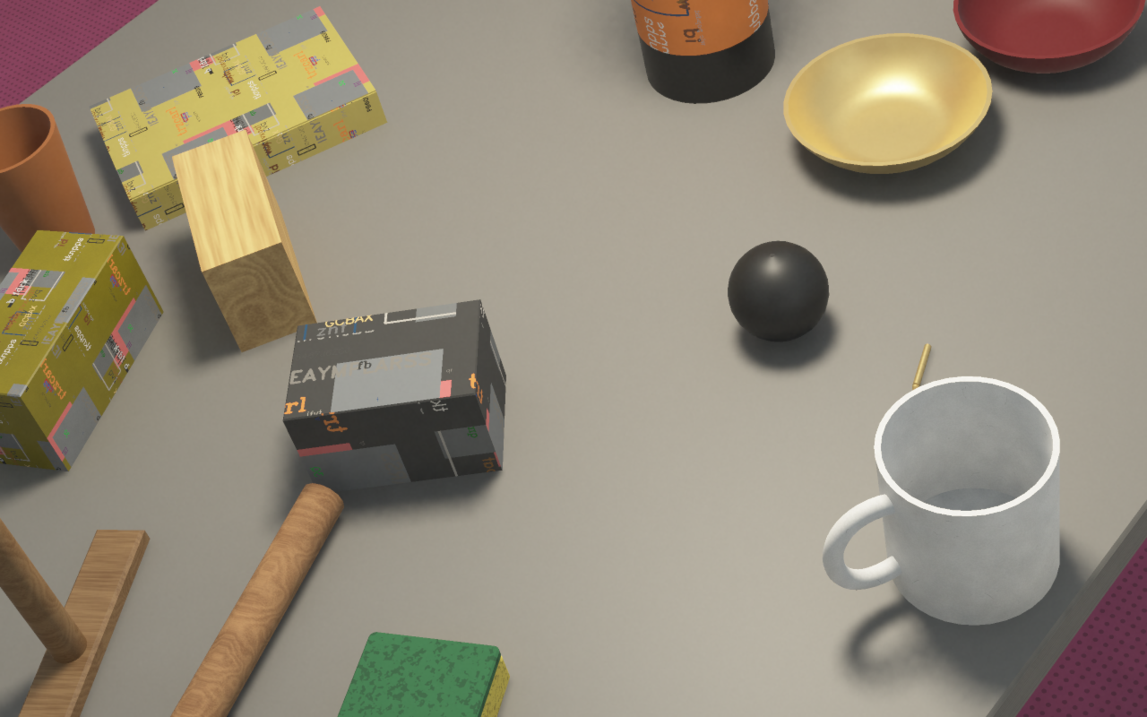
distance from the book @ (231, 92) to the cup @ (37, 178) is roughly 0.163 meters
The bowl @ (887, 102) sits 1.107 meters from the camera.
Measured in 3D, the distance from the bowl @ (887, 102) to the point at (136, 630) is 0.561 meters.
The additional distance from the camera to the cup @ (37, 178), beyond the point at (564, 605), is 0.218 meters.
A string stretched from the point at (50, 218) to the point at (144, 322) would measure 0.109 meters.
In this image, the depth of the book @ (231, 92) is roughly 1.218 meters.
From where the picture was taken, the point at (136, 630) is about 0.942 meters away.
